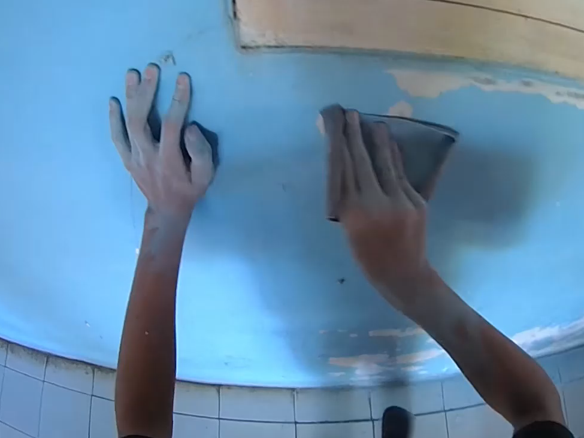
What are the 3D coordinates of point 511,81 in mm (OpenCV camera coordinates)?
(187, -117, 259)

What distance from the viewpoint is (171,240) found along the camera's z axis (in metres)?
0.36

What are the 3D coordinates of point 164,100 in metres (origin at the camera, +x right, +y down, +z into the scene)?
(-0.107, -0.095, 0.282)

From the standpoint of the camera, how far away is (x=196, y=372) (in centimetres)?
120.4

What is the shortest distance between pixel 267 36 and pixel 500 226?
1.262 feet

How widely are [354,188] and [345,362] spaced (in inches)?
34.33

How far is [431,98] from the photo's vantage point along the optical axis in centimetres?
28.4

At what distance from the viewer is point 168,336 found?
35.3 centimetres

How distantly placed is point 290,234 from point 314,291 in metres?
0.19

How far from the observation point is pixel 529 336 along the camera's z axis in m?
0.96

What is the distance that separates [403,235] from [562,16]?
226 mm

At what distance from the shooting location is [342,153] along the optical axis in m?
0.28

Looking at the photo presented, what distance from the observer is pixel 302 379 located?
1.23 metres

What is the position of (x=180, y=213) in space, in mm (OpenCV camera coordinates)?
(-113, -4, 362)

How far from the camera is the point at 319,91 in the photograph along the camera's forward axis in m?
0.29

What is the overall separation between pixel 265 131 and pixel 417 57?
0.15 meters

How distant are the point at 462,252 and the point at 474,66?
314mm

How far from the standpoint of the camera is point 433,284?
0.29m
